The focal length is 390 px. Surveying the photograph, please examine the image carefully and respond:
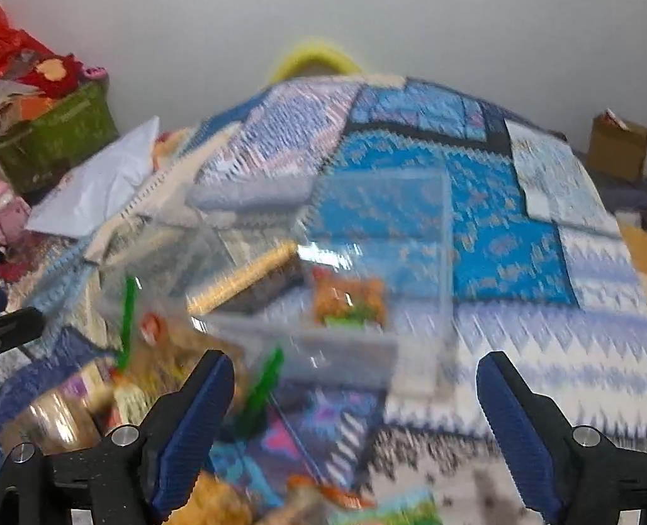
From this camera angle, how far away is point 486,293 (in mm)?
288

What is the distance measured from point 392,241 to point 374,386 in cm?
14.6

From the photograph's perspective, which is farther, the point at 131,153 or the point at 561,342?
the point at 131,153

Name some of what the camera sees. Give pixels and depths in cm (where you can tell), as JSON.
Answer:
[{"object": "clear plastic storage box", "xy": [377, 234]}, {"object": "orange snack packet", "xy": [349, 303], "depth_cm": 26.3}]

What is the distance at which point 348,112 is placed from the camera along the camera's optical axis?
0.522 metres

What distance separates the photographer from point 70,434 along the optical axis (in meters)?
0.204

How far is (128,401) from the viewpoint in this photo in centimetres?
23.8

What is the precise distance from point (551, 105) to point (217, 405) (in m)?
1.510

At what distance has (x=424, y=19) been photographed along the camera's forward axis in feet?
3.571

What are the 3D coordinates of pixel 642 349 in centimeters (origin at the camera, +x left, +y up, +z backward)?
(-24.4, -6.8, -22.0)

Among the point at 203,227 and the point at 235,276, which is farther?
the point at 203,227

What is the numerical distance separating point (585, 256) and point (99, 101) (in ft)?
6.004

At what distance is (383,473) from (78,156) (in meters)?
1.665

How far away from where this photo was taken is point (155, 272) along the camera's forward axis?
39.8 centimetres

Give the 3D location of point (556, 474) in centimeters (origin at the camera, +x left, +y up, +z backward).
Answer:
(-4.5, -4.2, -5.8)

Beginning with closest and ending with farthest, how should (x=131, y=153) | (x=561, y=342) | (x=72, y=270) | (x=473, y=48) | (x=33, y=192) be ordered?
(x=561, y=342), (x=72, y=270), (x=131, y=153), (x=473, y=48), (x=33, y=192)

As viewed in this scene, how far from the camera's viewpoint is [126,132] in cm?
161.7

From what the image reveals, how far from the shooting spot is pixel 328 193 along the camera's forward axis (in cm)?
37.0
